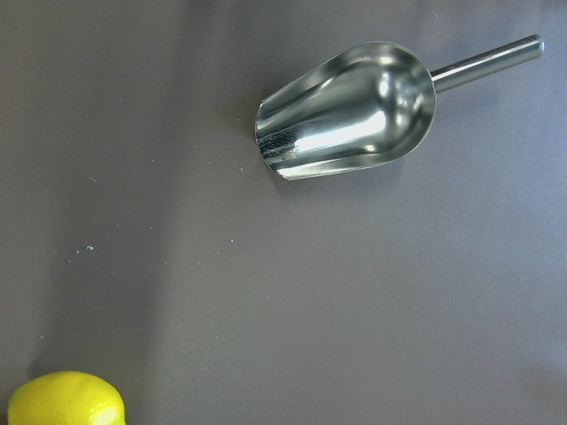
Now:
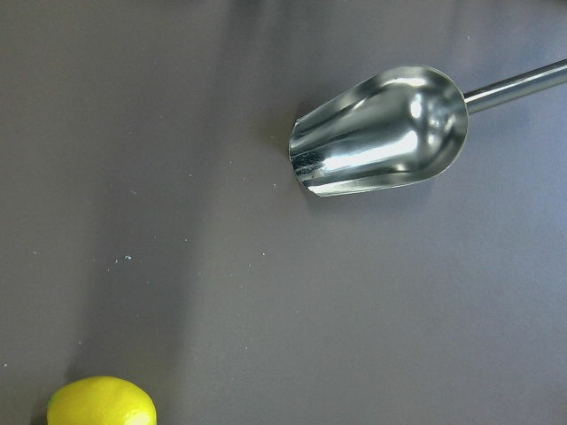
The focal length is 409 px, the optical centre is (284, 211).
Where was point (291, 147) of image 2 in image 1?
[257, 129]
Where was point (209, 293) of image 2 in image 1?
[177, 282]
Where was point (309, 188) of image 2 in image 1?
[277, 171]
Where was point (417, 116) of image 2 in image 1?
[385, 95]
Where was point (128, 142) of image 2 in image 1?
[86, 126]
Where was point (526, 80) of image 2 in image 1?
[493, 57]
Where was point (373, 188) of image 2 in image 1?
[342, 170]
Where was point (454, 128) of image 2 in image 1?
[421, 108]
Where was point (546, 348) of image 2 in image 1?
[516, 326]
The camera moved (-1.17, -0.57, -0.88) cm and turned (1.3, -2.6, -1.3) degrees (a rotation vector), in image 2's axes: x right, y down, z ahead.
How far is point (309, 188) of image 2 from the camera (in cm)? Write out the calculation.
Match in image 1: (277, 171)
Lens distortion: small
Without the rotation = (277, 171) rotated by (-1.3, 2.6, 1.3) degrees = (296, 180)
Shift in x = 296 - 309 = -13 px
Pixels from centre = 296 - 284 = 12 px
Depth = (focal length * move right - pixels from centre * move ahead) / shift = (409 * (-1.17) - 12 * (-0.88)) / (-13) = (-478.53 - (-10.56)) / (-13) = -467.97 / (-13) = 36.0 cm
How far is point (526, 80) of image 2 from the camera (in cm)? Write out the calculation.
Match in image 1: (493, 57)
Lens distortion: small
Without the rotation = (493, 57) rotated by (-1.3, 2.6, 1.3) degrees = (519, 69)
Shift in y = 69 - 80 = -11 px
Pixels from centre = 69 - 211 = -142 px
Depth = (focal length * move down - pixels from centre * move ahead) / shift = (409 * (-0.57) - (-142) * (-0.88)) / (-11) = (-233.13 - 124.96) / (-11) = -358.09 / (-11) = 32.6 cm
